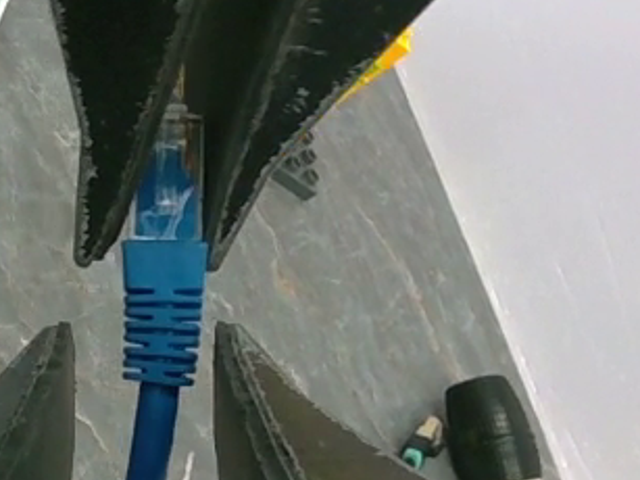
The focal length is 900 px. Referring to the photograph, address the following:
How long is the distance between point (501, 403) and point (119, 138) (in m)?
0.437

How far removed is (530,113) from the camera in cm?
71.2

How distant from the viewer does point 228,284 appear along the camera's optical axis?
1.425ft

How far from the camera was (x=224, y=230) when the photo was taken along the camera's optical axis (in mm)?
146

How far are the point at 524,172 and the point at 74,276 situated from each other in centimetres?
44.0

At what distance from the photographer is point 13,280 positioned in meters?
0.323

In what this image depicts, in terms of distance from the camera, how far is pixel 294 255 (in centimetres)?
49.9

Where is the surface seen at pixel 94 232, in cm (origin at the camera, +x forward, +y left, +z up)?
(14.0, 3.6, 0.1)

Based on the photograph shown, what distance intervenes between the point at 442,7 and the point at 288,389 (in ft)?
2.257

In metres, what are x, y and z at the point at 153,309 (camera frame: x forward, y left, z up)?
(0.136, 0.026, -0.011)

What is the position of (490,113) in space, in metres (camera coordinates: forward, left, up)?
(0.728, -0.127, 0.097)

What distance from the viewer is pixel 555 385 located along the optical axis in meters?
0.679

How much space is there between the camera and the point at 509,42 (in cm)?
72.6

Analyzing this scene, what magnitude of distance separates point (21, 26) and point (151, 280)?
299 mm

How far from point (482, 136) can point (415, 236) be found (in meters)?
0.130

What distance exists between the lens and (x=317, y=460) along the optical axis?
0.090m

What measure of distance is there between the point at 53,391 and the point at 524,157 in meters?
0.634

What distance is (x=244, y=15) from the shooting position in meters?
0.121
